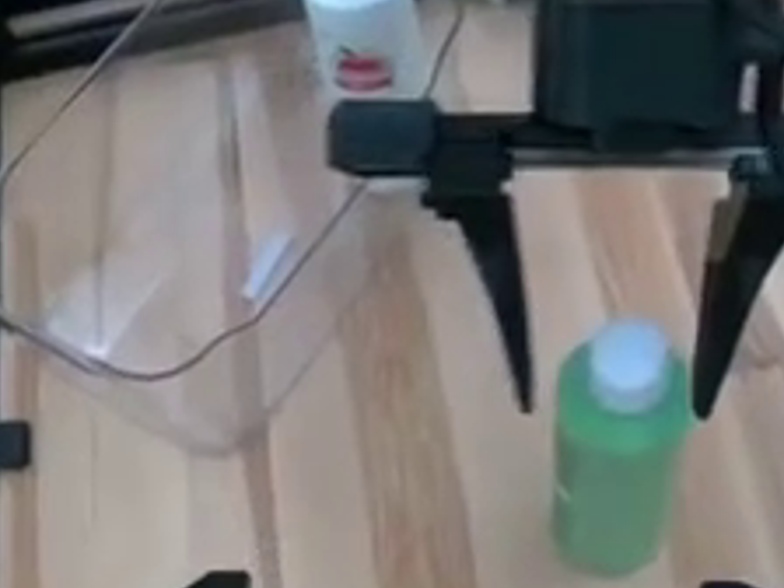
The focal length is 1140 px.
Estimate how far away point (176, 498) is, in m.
0.565
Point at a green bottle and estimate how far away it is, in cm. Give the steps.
Position in the image: (617, 449)
Edge pixels: (554, 448), (680, 448)
Size in pixels = 680 − 554 = 126 px
Real size ≈ 4.5 cm
Distance = focal length × real size / size in pixels = 1140 × 4.5 / 126 = 40.7 cm
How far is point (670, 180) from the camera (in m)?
0.607
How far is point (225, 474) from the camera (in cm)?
56.7
